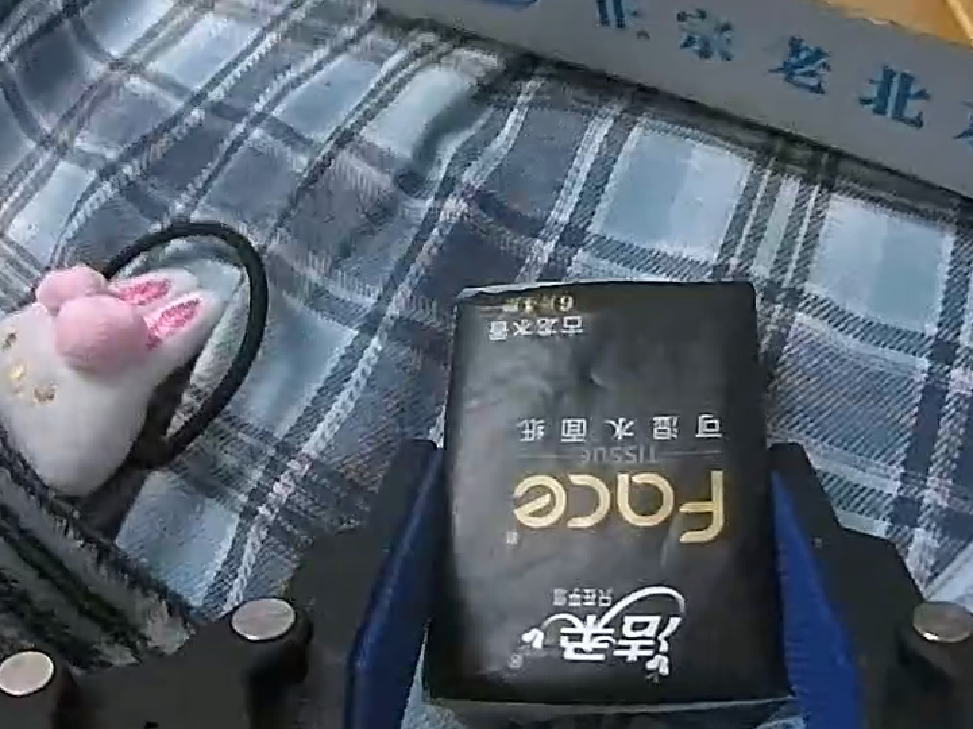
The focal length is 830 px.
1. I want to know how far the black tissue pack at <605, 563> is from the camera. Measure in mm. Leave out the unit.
103
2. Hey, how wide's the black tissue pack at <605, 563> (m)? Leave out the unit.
0.044
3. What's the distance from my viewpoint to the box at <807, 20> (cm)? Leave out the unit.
13.6
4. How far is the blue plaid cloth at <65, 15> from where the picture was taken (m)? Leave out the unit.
0.210
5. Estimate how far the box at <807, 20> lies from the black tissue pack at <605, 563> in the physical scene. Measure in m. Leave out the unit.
0.094
